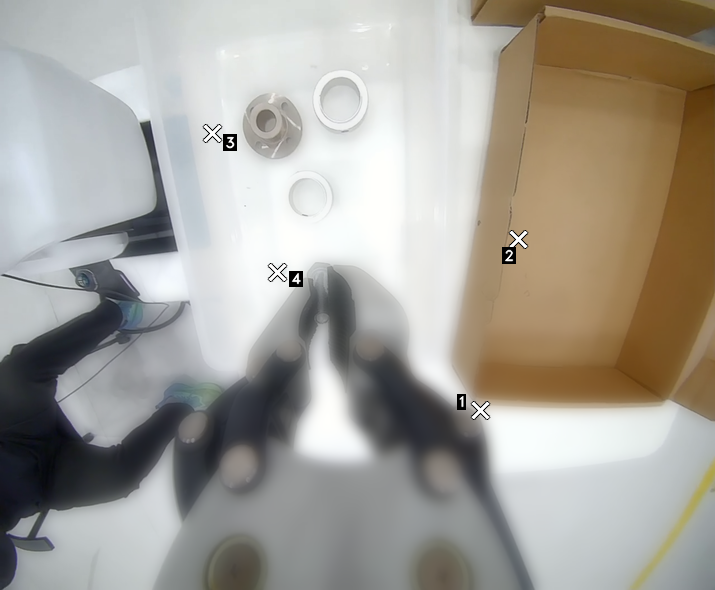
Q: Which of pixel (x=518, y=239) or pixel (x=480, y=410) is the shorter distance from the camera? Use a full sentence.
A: In this photo, of pixel (x=518, y=239) and pixel (x=480, y=410), the one closer to the camera is pixel (x=518, y=239).
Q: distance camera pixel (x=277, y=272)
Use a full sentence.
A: The camera's distance to pixel (x=277, y=272) comes out to 0.298 meters.
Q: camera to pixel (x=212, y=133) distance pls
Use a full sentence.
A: The camera depth at pixel (x=212, y=133) is 0.260 meters.
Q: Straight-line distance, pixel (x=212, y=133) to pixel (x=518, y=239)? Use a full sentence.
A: In the real scene, pixel (x=212, y=133) and pixel (x=518, y=239) are separated by 0.327 meters, point to point.
